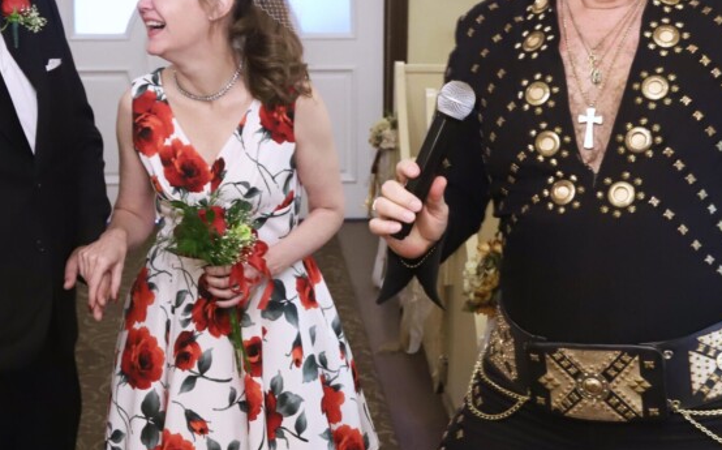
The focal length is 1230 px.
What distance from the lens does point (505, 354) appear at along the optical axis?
1738 mm

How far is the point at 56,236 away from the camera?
232 centimetres

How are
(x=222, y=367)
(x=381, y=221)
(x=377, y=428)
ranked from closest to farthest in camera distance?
(x=381, y=221)
(x=222, y=367)
(x=377, y=428)

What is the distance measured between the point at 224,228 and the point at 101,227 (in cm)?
39

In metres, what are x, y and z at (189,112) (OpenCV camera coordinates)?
(-0.32, -0.21, 2.31)

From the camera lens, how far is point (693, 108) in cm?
161

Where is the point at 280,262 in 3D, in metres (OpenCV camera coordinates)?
(-0.15, 0.07, 2.27)

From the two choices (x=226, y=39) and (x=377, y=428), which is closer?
(x=226, y=39)

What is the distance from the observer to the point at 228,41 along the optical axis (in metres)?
2.32

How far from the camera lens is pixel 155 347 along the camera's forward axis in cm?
227

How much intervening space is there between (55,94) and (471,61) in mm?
916

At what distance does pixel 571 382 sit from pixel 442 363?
3.00m

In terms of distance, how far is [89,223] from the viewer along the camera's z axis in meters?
2.41

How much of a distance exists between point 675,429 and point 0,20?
1424 millimetres

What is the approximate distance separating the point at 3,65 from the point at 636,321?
129cm

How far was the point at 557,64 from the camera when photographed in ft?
5.61

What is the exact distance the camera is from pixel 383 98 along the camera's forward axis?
8.09 m

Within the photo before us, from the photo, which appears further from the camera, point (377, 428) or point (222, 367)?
point (377, 428)

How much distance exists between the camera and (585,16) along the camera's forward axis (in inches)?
68.5

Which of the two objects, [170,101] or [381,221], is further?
[170,101]

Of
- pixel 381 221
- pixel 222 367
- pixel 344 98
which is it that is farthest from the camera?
pixel 344 98

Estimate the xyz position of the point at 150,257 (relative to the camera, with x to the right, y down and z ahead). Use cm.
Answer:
(-40, 6, 231)

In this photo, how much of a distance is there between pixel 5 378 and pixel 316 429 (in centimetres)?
59
